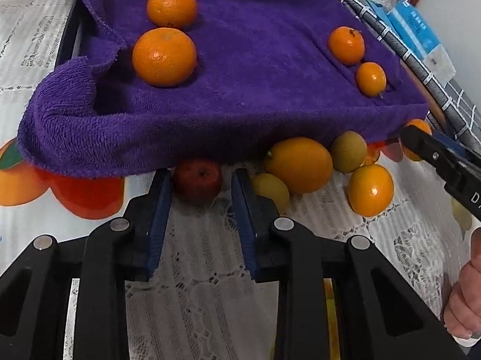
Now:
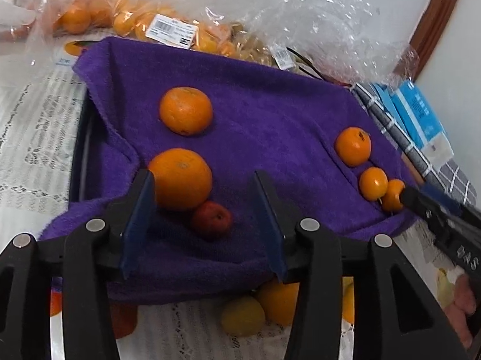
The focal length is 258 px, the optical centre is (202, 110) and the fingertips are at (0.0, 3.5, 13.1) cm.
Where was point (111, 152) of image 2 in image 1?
[101, 42]
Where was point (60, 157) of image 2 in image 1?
[54, 58]
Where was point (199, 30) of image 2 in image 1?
out of view
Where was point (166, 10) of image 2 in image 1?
out of view
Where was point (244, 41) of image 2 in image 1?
out of view
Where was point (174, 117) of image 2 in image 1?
[159, 10]
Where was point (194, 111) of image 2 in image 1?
[179, 2]
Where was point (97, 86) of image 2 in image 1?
out of view
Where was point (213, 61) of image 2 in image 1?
out of view
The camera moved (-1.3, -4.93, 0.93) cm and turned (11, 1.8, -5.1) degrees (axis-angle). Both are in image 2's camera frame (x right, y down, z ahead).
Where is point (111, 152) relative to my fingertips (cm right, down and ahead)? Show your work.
Match in image 1: (101, 42)
Lens distortion: too large to triangulate
Depth ≈ 15.9 cm
Right of the camera ≈ -5.9 cm
Down from the camera ≈ 2.7 cm
From the fingertips = (right, down, depth) - fingertips = (-5.9, 2.7, 15.9) - (0.0, 3.5, 13.1) = (-5.9, -0.8, 2.8) cm
Between the fingers? no
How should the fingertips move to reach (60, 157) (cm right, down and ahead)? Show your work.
Match in image 1: (54, 58)
Lens distortion: too large to triangulate
Depth ≈ 15.7 cm
Right of the camera ≈ -9.8 cm
Down from the camera ≈ 3.3 cm
From the fingertips = (right, down, depth) - fingertips = (-9.8, 3.3, 15.7) - (0.0, 3.5, 13.1) = (-9.8, -0.2, 2.6) cm
Between the fingers? no
